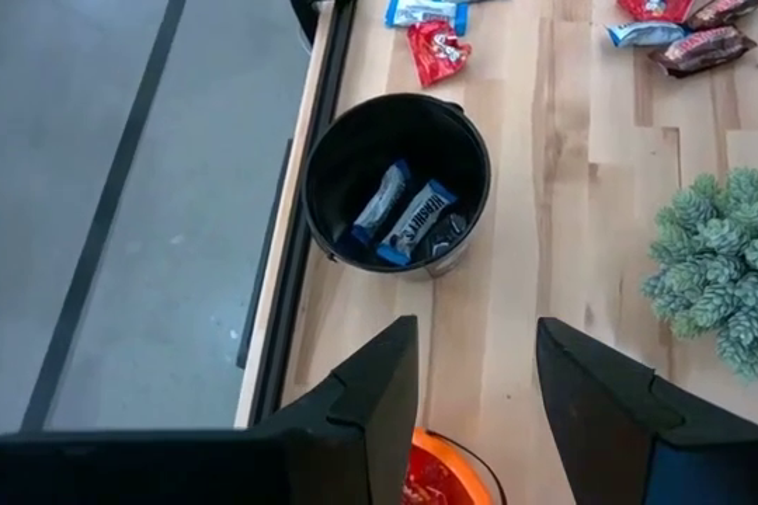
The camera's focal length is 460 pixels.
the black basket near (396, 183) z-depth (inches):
17.3
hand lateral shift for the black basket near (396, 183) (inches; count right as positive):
-2.0
